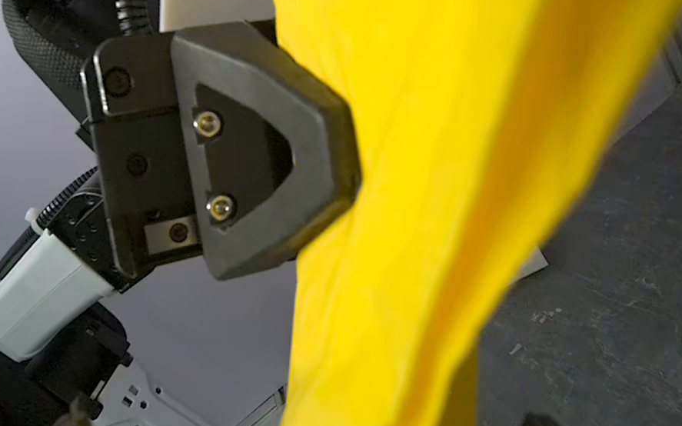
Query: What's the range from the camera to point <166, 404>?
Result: 47.1 centimeters
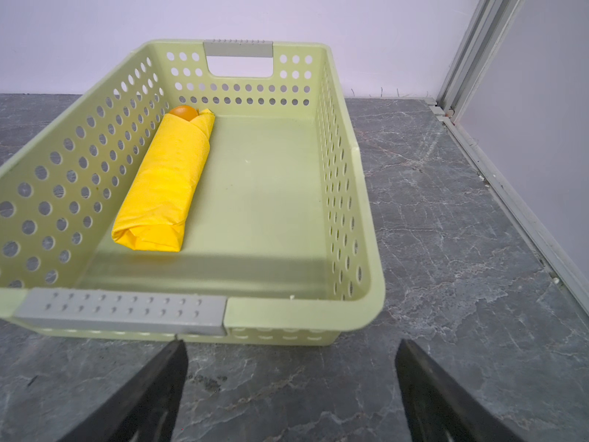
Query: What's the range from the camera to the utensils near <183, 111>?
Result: 28.7 centimeters
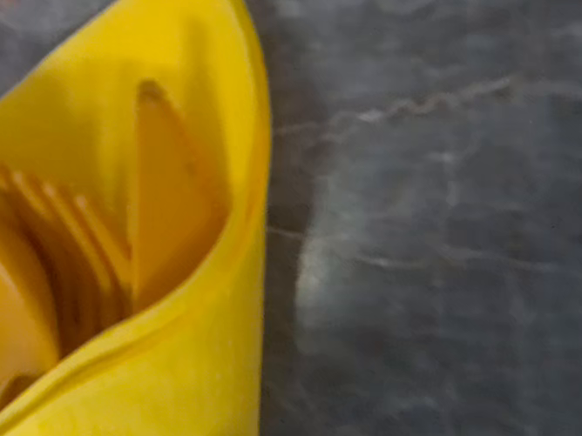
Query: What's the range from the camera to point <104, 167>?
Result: 8.4 centimeters
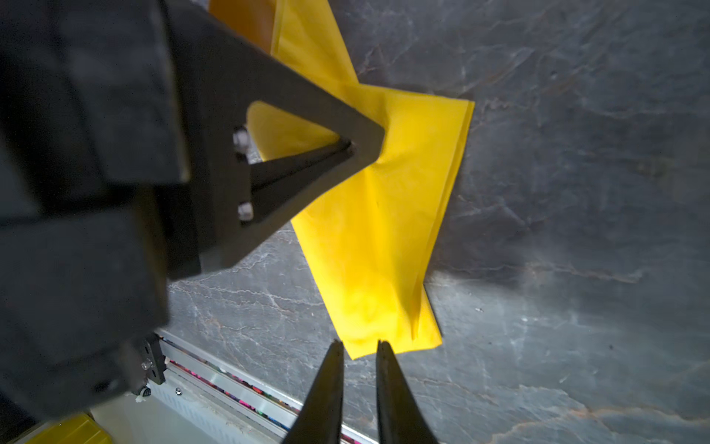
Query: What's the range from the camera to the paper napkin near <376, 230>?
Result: 12.8 centimeters
